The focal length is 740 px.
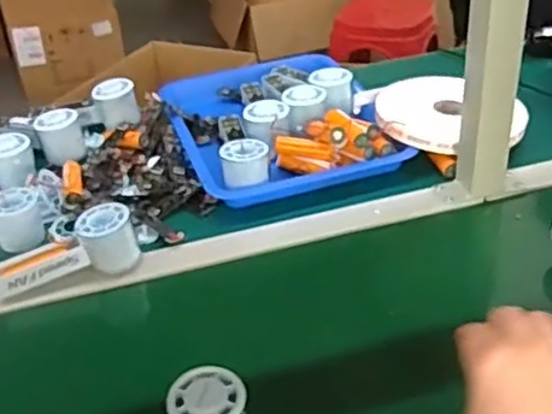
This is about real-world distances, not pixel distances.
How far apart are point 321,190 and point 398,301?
0.149 metres

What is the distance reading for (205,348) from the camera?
0.798 metres

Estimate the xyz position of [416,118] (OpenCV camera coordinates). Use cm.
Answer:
(16.9, -10.7, 89.8)

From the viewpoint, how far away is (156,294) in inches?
30.29

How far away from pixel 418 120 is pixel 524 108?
122mm

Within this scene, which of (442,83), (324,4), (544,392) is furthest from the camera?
(324,4)

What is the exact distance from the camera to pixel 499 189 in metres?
0.814

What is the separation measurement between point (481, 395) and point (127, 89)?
2.308 feet

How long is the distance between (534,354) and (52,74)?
8.441 ft

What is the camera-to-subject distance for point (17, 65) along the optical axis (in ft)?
8.714

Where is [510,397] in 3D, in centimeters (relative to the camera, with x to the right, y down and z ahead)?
(12.7, 10.4, 40.5)

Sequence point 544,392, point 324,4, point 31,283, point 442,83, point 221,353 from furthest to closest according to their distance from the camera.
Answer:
point 324,4 → point 442,83 → point 221,353 → point 31,283 → point 544,392

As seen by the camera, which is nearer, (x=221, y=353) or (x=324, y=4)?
(x=221, y=353)

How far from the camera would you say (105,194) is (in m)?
0.867

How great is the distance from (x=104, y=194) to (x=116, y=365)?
0.202 metres

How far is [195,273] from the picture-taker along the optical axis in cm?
77.9

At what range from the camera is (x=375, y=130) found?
0.856 meters

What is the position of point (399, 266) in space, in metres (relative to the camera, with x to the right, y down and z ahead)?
(0.133, 0.065, 0.803)

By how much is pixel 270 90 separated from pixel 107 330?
40.8 centimetres

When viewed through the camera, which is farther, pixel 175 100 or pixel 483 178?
pixel 175 100

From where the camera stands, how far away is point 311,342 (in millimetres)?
808

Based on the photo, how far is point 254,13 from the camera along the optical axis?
267.7 cm

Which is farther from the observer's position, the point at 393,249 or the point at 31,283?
the point at 393,249
